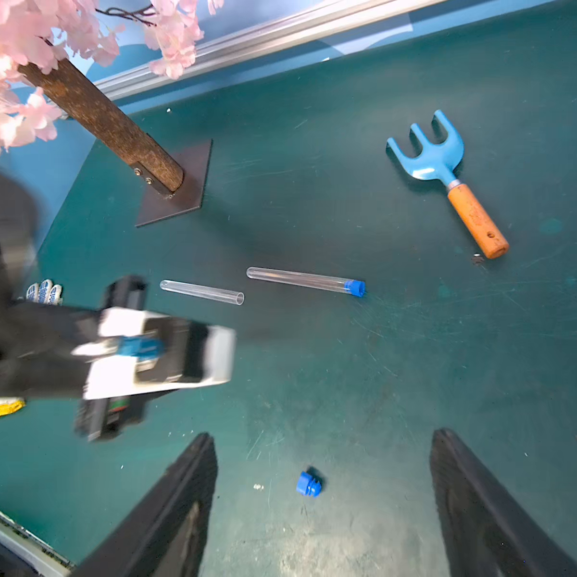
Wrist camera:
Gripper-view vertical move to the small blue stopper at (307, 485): down
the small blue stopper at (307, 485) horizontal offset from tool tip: 0.4in to the left
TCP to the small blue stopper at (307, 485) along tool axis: 4.8in
